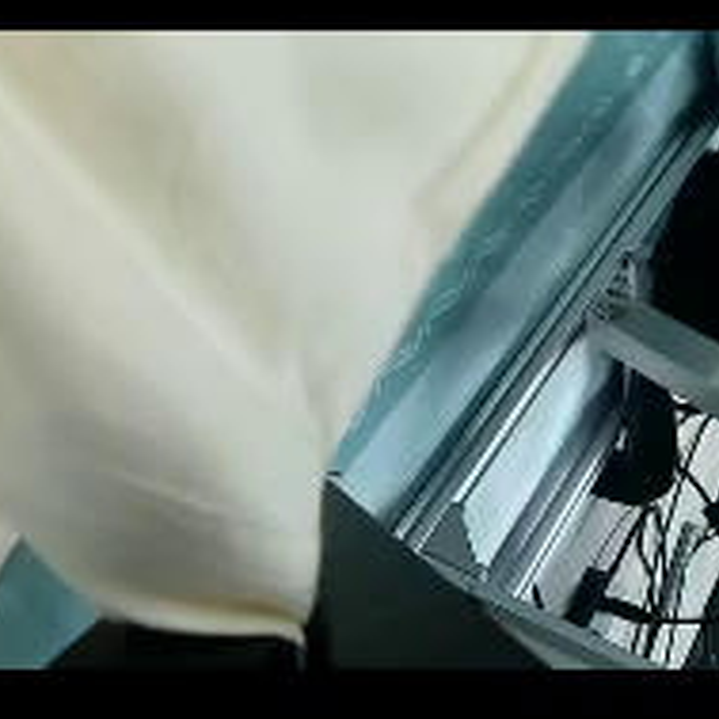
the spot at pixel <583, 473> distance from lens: 0.548 meters.
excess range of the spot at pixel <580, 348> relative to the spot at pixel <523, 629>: 0.126 meters.
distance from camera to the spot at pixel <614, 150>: 0.455 meters.
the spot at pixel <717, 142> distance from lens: 0.531 meters.
